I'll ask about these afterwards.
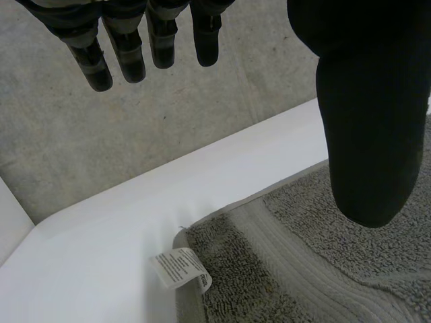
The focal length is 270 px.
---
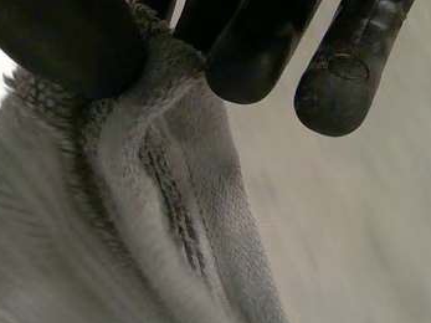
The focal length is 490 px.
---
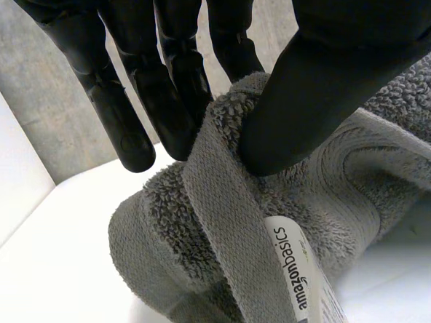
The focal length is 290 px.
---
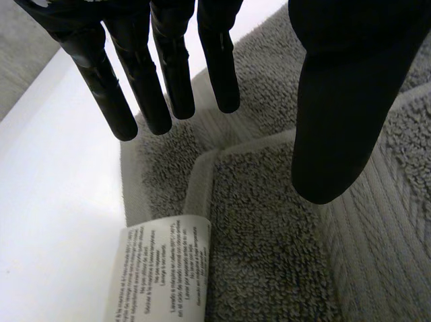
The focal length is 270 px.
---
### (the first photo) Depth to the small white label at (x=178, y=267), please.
~313 millimetres

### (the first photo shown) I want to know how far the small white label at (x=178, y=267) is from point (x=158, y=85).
~419 millimetres

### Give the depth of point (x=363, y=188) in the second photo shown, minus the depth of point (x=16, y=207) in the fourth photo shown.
223 millimetres

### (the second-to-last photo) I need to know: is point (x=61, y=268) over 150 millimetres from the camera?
yes

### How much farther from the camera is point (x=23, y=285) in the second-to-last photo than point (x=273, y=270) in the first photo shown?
50 millimetres

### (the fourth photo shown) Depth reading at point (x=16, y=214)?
~342 millimetres

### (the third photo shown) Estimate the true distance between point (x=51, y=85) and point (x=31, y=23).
~117 millimetres

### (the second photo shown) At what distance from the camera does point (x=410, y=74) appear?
~549 millimetres

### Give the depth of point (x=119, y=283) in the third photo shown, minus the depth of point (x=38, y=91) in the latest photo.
-194 millimetres

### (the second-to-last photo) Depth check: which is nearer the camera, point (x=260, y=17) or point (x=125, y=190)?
point (x=125, y=190)

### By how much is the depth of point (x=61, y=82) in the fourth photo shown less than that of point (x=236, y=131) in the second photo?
150 millimetres

